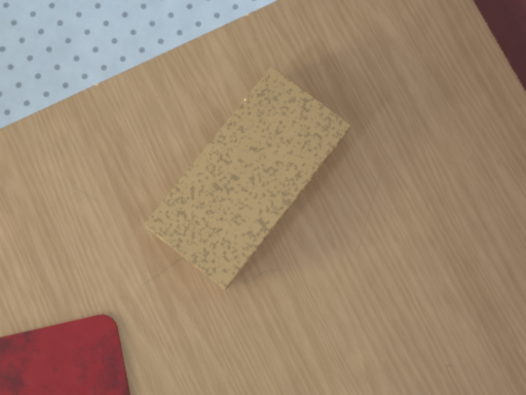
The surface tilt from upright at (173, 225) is 90°.
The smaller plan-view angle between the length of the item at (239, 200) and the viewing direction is 38°.
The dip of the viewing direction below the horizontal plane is 83°.
